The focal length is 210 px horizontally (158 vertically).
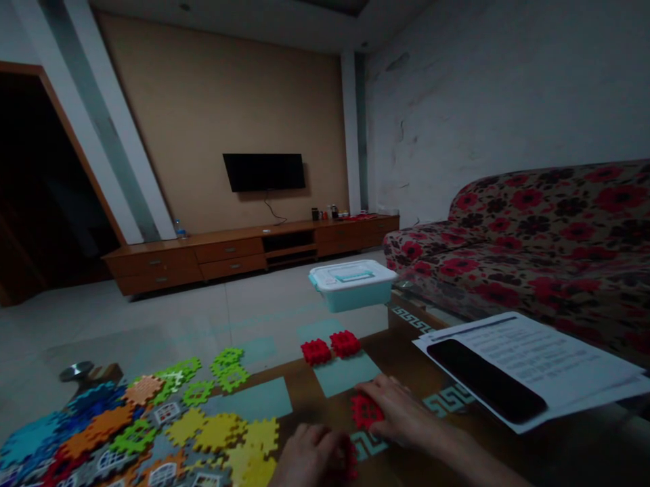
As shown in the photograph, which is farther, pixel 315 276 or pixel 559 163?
pixel 559 163

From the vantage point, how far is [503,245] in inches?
52.16

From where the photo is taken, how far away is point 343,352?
1.564 feet

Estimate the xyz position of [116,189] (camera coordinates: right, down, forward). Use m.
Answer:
(-1.574, -0.538, 1.547)

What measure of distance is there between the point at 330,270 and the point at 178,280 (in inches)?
64.91

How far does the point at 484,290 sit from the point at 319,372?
32.57 inches

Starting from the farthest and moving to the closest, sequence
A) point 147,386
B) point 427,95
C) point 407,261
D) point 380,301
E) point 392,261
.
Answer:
point 427,95, point 392,261, point 407,261, point 380,301, point 147,386

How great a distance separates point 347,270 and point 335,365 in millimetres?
338

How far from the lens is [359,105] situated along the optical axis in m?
2.152

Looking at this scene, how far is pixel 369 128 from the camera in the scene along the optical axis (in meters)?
2.260

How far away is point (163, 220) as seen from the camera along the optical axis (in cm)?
179.3

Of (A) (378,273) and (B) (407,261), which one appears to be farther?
(B) (407,261)

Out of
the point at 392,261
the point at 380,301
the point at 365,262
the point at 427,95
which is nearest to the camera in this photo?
the point at 380,301

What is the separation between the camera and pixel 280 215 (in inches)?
90.54

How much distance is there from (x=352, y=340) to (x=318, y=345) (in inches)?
3.07

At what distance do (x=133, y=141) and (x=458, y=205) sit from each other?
2.410m

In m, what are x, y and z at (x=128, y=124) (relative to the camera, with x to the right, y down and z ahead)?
(-1.339, -1.081, 1.387)

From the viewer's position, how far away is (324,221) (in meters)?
2.588

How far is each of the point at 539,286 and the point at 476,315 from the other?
33.8 cm

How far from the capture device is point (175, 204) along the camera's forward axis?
184.7 centimetres

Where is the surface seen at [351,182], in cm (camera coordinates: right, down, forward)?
(32.5, -98.7, 259.2)

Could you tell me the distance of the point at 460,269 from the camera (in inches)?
40.64

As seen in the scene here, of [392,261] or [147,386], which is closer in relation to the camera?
[147,386]
